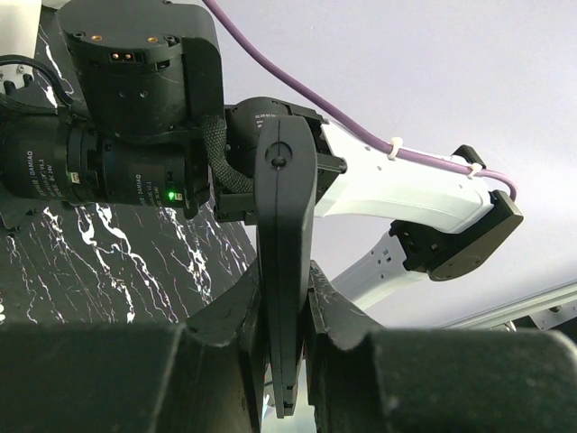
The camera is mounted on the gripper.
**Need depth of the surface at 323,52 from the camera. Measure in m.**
Roughly 0.781 m

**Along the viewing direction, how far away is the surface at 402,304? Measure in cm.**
Roughly 86.5 cm

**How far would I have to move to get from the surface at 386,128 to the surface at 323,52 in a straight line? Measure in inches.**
Roughly 8.7 in

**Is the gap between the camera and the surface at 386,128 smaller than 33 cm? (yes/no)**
No

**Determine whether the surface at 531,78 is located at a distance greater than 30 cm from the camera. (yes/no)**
Yes

